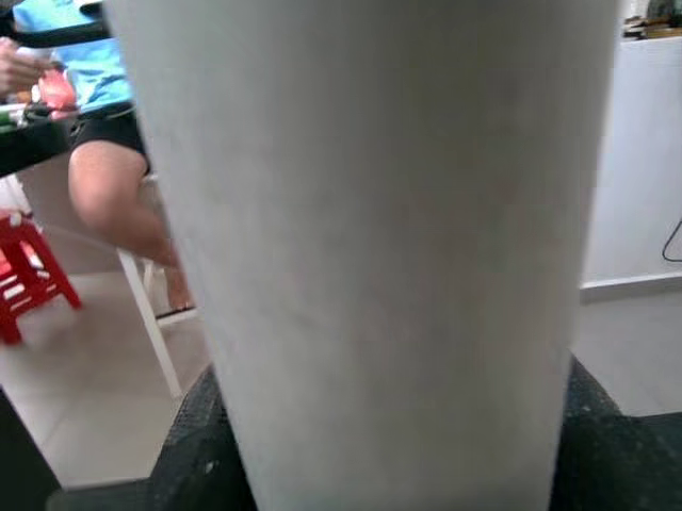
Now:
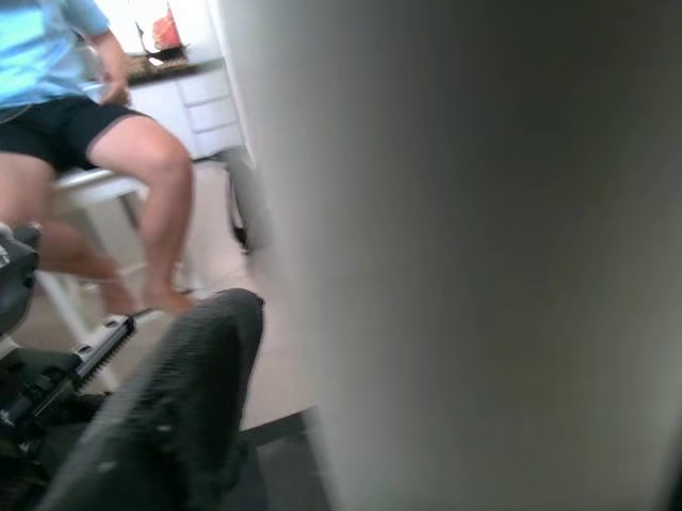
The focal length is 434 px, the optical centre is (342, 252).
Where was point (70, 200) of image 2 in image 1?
[154, 193]
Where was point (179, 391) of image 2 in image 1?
on the gripper
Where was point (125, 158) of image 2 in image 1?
hidden
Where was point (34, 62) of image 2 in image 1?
hidden
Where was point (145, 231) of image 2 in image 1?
hidden
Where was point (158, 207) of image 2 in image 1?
hidden
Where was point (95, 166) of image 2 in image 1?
hidden
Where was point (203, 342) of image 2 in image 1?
on the gripper
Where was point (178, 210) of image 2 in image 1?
hidden
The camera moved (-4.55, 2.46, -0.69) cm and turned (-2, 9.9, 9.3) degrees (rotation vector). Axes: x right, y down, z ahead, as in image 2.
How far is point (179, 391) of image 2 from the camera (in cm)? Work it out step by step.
In image 1: it moves with the camera, so can't triangulate
Estimated depth: about 6.5 cm
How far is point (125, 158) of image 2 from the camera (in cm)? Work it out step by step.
In image 1: hidden, so can't triangulate
Estimated depth: about 87.4 cm
